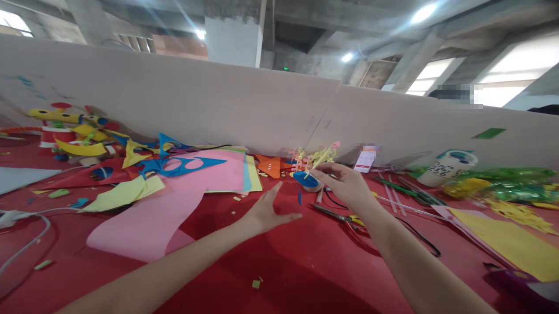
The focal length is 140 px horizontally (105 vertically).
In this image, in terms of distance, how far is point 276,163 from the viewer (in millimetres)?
563

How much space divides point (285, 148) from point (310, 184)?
1.243 ft

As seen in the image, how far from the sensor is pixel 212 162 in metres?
0.45

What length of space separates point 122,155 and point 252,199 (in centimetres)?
47.1

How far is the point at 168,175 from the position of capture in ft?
1.24

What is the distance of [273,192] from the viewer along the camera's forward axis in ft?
1.02

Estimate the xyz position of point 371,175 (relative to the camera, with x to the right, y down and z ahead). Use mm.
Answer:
(404, 108, 637)

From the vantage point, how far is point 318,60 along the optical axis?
5.71m

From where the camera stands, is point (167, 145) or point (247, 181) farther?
point (167, 145)

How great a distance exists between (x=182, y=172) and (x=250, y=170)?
0.21m

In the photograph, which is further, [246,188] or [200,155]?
[200,155]

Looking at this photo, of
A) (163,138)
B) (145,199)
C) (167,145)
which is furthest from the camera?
(167,145)

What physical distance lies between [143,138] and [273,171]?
1.812 feet

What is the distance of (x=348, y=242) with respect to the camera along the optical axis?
313mm

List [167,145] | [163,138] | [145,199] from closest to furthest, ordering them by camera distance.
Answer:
1. [145,199]
2. [163,138]
3. [167,145]

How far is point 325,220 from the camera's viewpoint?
1.165 feet

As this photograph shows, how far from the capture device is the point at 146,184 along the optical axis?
33.7 centimetres

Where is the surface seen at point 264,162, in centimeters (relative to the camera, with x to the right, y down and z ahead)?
(-6.3, 3.0, 57.1)

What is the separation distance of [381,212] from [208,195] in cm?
36.6

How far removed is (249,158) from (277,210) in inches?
11.08

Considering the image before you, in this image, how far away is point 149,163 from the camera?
416 millimetres

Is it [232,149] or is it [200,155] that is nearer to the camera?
[200,155]

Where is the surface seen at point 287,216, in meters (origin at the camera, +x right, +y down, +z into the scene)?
(0.014, 0.155, 0.272)
